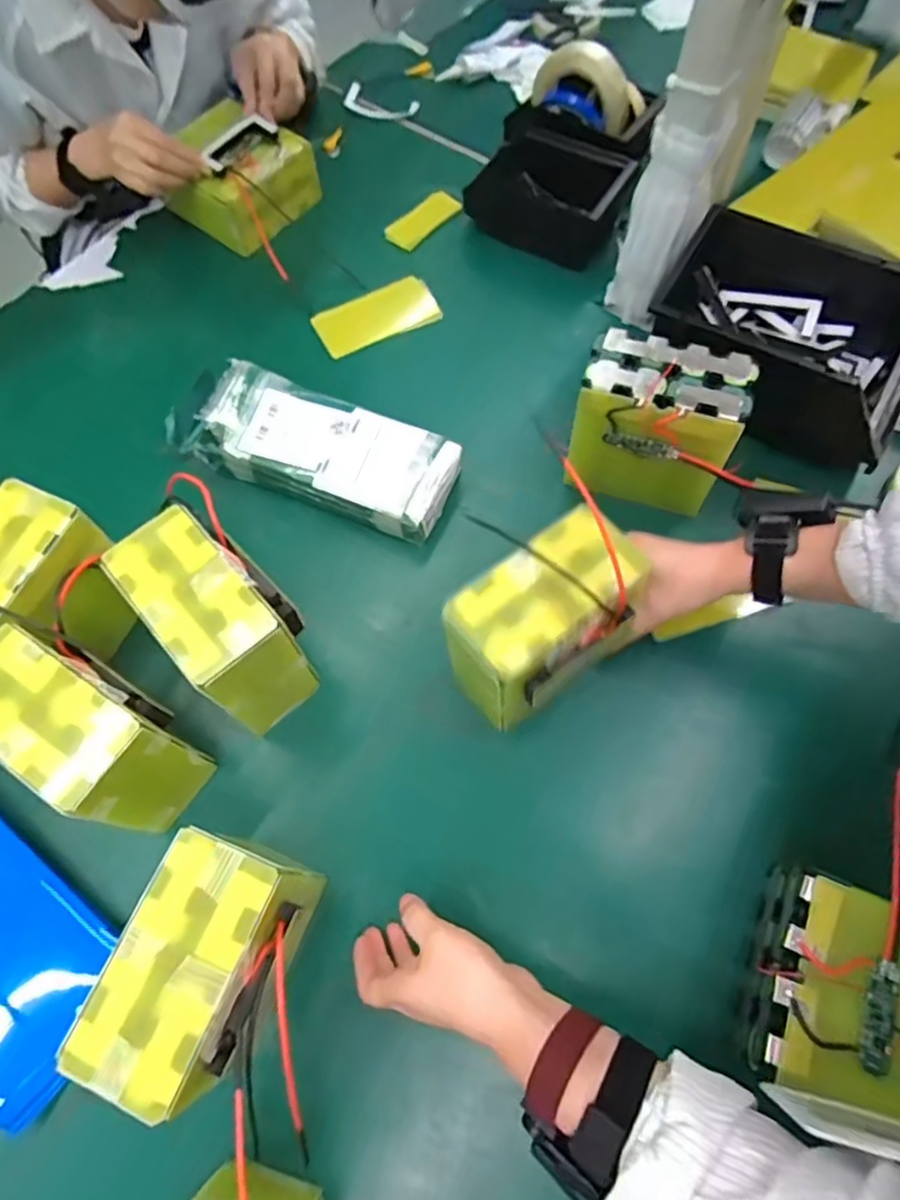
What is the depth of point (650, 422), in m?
0.577
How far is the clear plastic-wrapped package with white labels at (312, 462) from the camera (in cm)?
68.2
